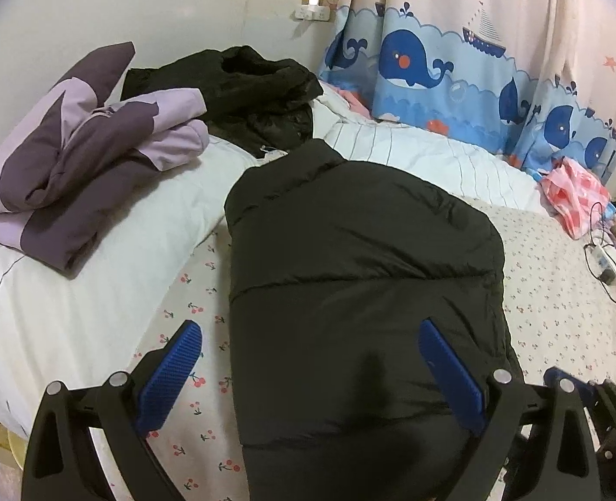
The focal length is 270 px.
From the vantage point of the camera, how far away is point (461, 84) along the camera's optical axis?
770 mm

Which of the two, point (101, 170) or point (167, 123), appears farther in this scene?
point (167, 123)

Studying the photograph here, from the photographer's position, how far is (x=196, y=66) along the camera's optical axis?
20.02 inches

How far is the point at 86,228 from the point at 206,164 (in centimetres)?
26.6

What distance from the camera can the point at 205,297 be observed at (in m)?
0.30

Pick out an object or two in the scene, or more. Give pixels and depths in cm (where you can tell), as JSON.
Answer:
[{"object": "white striped duvet", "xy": [92, 286], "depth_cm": 20.3}, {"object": "folded purple-and-lilac jacket", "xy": [78, 165]}]

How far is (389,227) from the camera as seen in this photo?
0.710 feet

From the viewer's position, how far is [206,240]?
362mm

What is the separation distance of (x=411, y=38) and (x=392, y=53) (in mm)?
104

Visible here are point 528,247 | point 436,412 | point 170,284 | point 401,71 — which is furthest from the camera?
point 401,71

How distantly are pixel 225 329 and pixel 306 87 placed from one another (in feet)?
2.09

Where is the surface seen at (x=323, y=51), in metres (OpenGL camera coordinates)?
(0.064, 0.854, -0.920)

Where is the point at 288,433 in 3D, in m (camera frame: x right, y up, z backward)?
(-0.011, -0.106, -0.129)

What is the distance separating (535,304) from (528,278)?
2.86 inches

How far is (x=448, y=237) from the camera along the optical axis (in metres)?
0.22

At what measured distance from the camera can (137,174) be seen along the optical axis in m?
0.27

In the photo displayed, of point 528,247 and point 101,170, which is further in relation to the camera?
point 528,247

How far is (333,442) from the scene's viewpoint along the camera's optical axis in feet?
0.39
